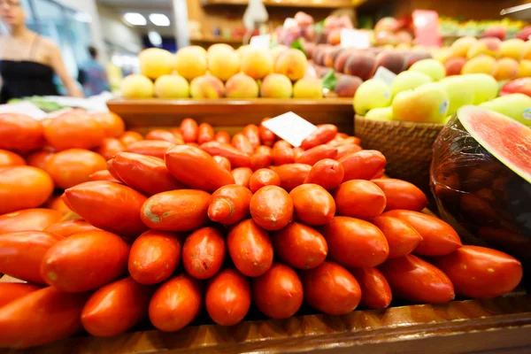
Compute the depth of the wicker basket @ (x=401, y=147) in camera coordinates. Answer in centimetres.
44.1 cm
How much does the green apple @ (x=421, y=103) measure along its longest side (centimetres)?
7.8 cm
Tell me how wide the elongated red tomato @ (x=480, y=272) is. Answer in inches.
1.9 in
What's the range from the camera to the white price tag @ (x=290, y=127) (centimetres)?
50.2 cm
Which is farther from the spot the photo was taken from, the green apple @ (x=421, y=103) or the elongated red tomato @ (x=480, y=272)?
The green apple
